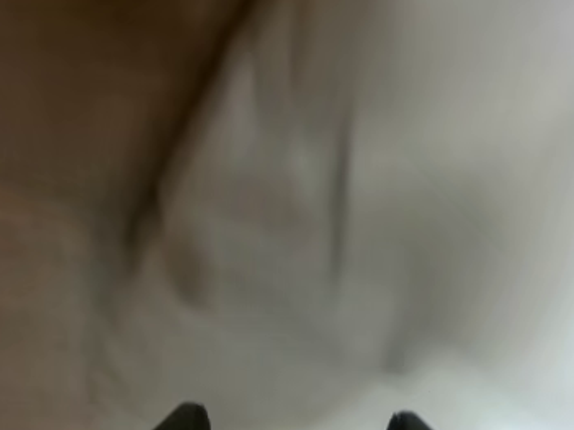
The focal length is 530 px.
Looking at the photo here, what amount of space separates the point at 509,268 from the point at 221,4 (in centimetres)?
11.1

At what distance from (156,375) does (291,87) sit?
0.102 meters

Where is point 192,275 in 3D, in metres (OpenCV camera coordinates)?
(-0.027, 0.018, 0.155)

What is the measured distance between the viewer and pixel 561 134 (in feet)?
0.465

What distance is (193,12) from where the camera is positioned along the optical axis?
12.4 centimetres

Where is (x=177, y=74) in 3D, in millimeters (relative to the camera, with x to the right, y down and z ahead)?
(-26, -34, 130)

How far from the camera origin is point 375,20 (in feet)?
0.415

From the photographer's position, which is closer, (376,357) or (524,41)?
(524,41)

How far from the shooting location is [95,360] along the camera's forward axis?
0.167 meters

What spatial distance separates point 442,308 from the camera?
0.165 meters

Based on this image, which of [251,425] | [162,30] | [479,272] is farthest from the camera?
[251,425]

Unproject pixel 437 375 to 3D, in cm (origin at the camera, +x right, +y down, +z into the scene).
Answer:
(5.2, 5.5, 17.8)

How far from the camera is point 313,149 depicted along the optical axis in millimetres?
140

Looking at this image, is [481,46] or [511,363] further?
[511,363]

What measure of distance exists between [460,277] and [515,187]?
0.032 m

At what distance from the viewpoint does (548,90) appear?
0.136 meters

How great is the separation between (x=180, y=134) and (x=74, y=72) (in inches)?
1.11

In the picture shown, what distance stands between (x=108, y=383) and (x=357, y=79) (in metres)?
0.123

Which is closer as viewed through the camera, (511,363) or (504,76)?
(504,76)

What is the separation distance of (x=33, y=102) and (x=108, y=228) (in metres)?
0.037

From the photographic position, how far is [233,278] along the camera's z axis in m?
0.156

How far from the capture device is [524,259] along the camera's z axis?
6.25 inches

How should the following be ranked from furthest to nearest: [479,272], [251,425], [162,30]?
[251,425]
[479,272]
[162,30]
